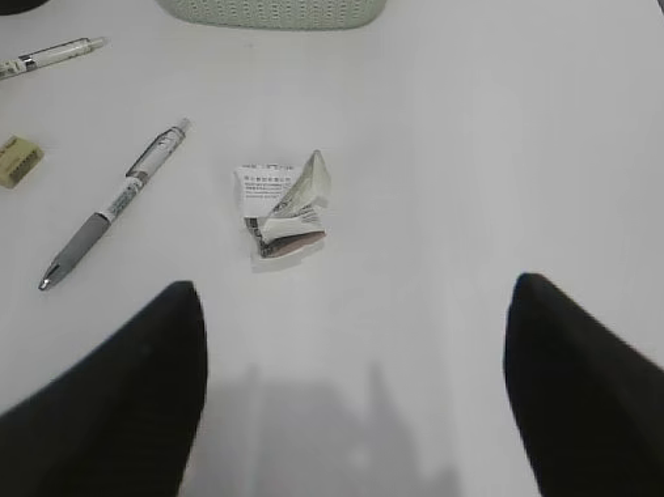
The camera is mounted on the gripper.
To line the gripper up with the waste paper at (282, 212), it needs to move 4.4 centimeters to the left.
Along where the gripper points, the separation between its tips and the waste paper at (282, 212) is 25.5 centimeters.
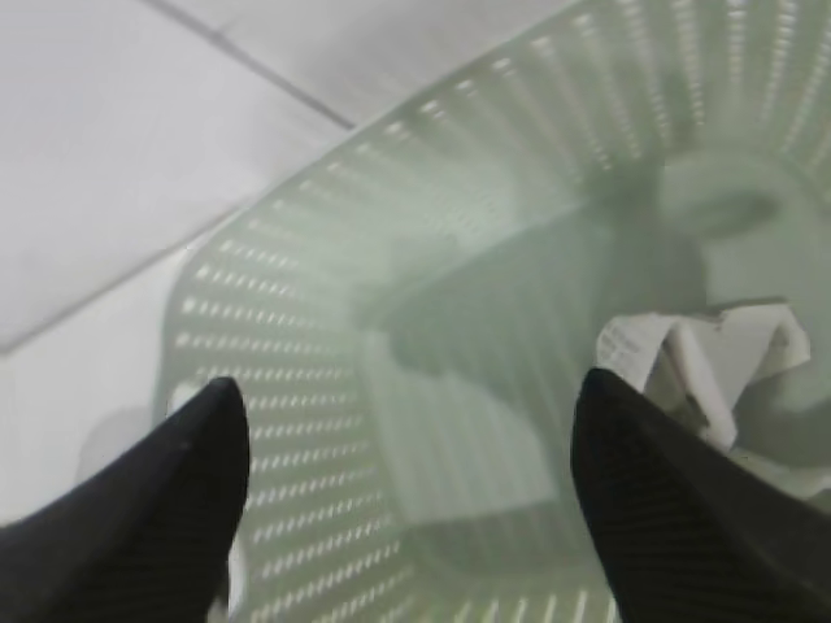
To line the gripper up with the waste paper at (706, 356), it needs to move 8.3 centimeters to the right.
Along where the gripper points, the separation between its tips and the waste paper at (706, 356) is 5.3 centimeters.
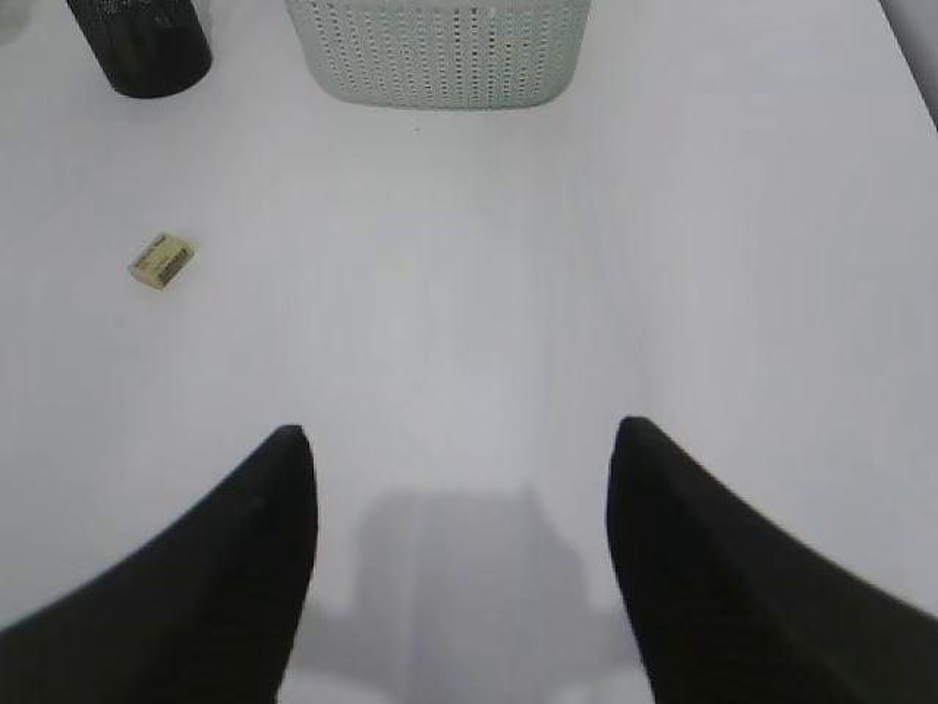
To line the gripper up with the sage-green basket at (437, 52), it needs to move 1.0 centimeters to the left.
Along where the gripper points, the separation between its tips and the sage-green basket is 41.0 centimeters.
